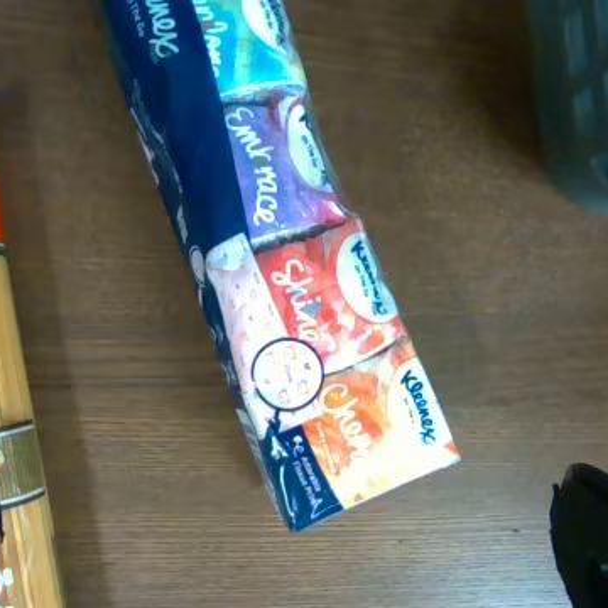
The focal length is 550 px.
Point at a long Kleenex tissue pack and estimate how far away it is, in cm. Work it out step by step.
Location: (338, 407)
Edges: (191, 269), (345, 209)
Apparent size = √((345 - 191)² + (269 - 209)²) = 165 px
Real size ≈ 6.5 cm
Depth = focal length · real size / apparent size = 550 · 6.5 / 165 = 21.7 cm
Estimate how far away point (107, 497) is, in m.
0.25
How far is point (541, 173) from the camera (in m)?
0.29
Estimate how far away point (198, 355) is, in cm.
25.9
